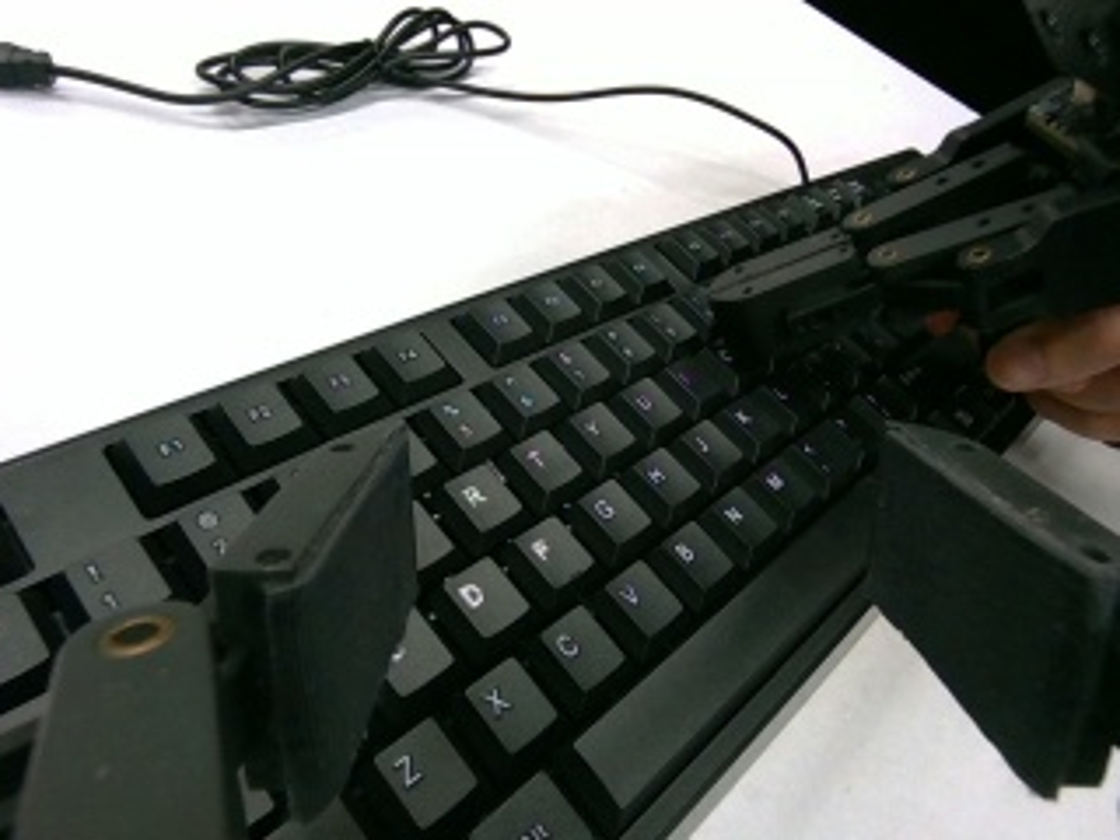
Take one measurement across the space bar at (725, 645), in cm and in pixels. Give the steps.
Physical size ≈ 1.7 cm
Edge pixels: (704, 624), (761, 681)
Apparent size = √((761 - 704)² + (681 - 624)²) = 81 px
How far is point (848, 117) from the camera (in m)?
0.442
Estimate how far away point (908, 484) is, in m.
0.092
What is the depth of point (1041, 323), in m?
0.199
